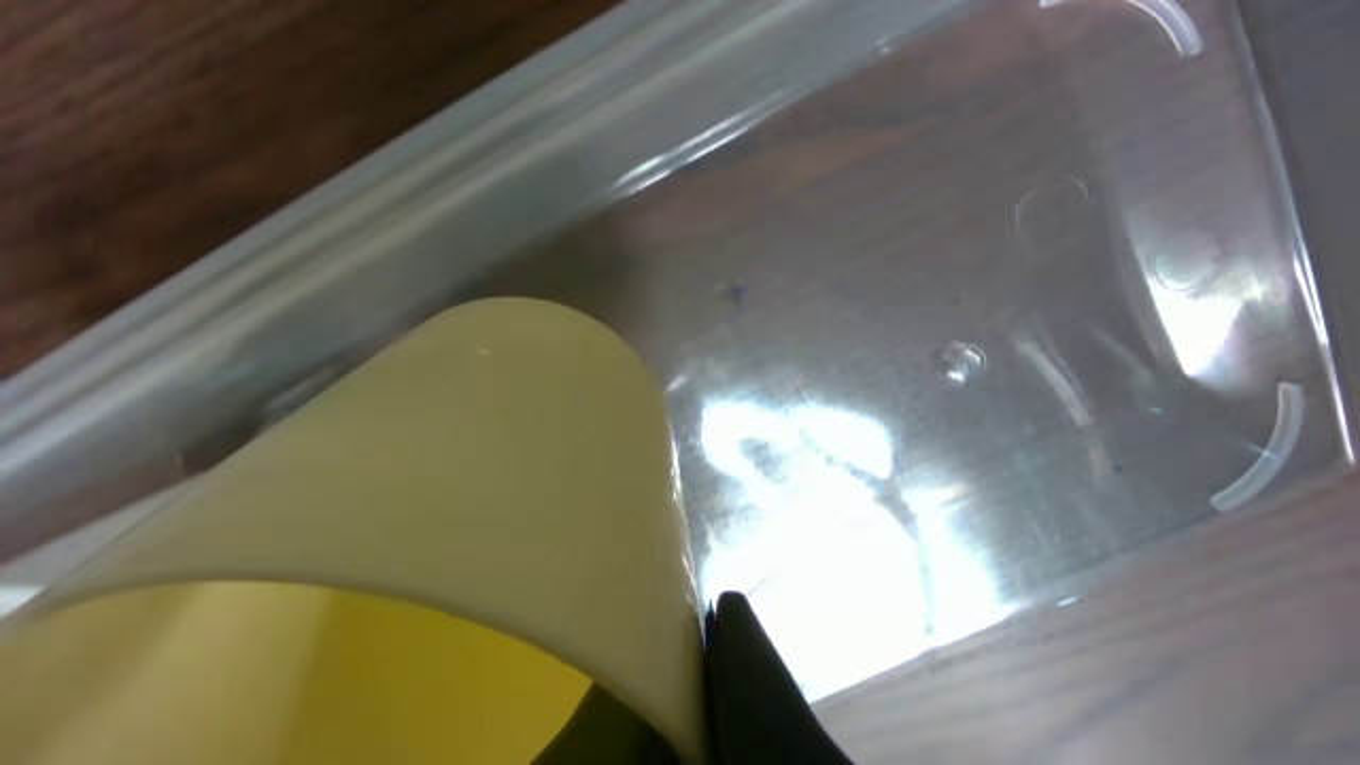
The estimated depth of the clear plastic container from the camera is 0.174 m.
